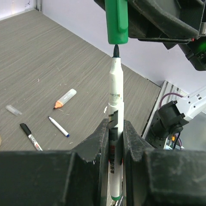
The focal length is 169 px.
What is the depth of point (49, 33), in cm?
72.5
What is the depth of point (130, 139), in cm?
9.7
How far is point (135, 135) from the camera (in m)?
0.103
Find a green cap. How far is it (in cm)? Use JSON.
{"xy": [117, 21], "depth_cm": 8.3}
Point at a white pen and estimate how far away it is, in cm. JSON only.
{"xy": [116, 85], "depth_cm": 10.0}
